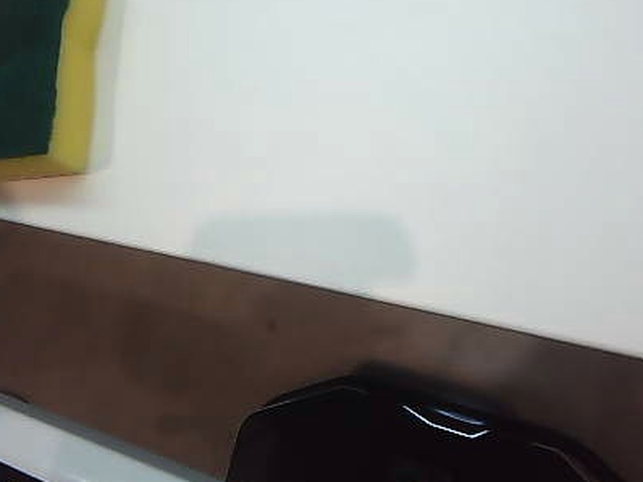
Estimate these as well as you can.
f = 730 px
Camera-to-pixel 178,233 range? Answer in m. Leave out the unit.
0.318
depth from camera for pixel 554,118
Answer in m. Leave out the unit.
0.256
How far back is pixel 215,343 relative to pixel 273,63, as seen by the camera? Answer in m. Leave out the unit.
0.908
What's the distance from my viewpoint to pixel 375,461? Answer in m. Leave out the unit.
0.940
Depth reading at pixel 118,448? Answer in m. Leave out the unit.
0.329
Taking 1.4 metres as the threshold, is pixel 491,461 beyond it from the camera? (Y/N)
N
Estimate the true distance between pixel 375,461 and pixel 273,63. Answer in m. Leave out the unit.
0.727
